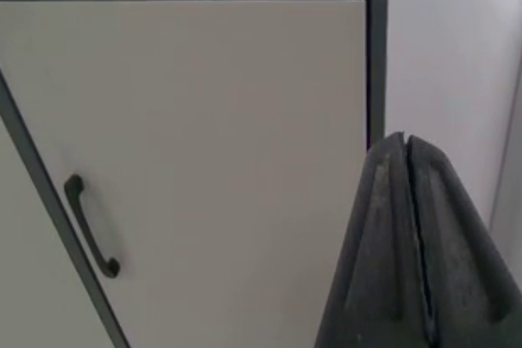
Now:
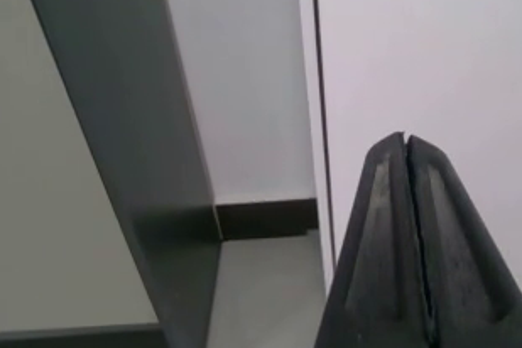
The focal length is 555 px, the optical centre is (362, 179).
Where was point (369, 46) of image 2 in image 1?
out of view
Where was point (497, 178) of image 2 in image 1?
out of view
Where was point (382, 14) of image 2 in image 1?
out of view
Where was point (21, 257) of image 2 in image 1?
out of view
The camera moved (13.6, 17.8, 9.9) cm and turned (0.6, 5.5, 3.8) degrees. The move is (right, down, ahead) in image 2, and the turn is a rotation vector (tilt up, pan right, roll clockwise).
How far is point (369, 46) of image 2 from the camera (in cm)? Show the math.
In image 1: out of view, so can't triangulate
Depth by eye ≈ 30.1 cm
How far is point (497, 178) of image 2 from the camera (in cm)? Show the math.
In image 1: out of view, so can't triangulate
Depth by eye ≈ 37.3 cm
